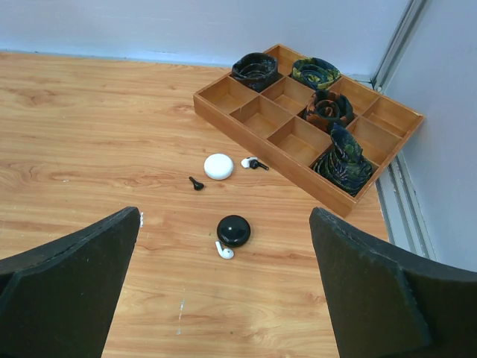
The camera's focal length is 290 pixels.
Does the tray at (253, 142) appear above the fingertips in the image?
yes
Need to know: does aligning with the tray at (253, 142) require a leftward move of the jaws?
no
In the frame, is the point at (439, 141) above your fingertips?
yes
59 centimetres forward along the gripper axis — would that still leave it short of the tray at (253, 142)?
no
